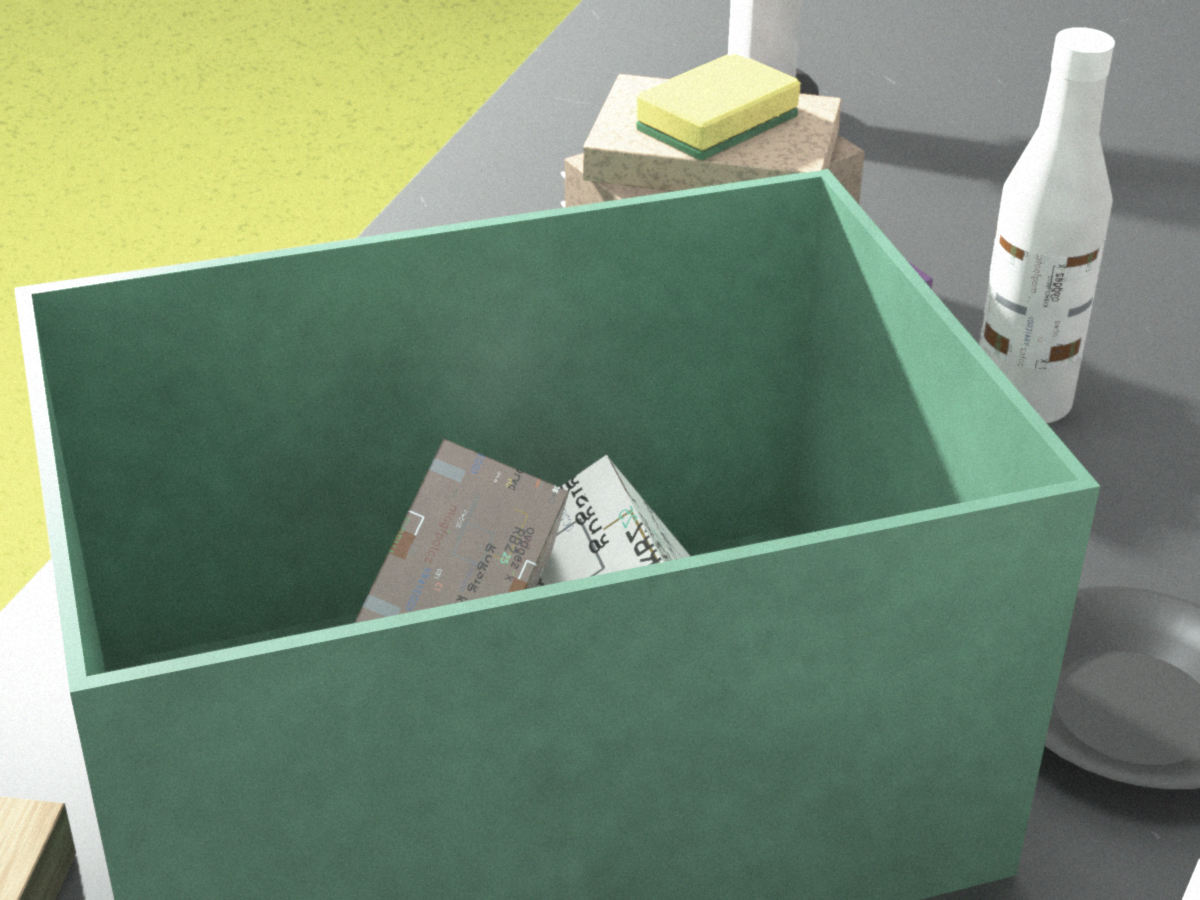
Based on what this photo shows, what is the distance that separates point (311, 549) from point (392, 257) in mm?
168

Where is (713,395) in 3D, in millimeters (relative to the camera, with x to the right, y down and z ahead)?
(58, -28, 964)

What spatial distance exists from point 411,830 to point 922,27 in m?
1.050

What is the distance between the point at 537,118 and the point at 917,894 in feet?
2.527

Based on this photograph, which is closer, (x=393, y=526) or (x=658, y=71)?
(x=393, y=526)

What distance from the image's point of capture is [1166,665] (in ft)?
3.116

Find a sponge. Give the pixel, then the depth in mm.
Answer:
[717,106], 1100 mm

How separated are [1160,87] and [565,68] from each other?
18.42 inches

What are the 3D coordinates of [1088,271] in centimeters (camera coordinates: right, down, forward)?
(27.5, -10.0, 106.5)

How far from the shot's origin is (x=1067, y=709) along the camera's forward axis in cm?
92.4

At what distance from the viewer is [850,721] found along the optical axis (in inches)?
29.47

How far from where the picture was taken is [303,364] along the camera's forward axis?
877mm

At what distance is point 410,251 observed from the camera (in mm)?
860

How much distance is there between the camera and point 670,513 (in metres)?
1.002

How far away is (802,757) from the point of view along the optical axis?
75.2 centimetres

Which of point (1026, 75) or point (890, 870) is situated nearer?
point (890, 870)

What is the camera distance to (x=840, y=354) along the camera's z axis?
921mm

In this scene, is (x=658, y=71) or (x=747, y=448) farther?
(x=658, y=71)
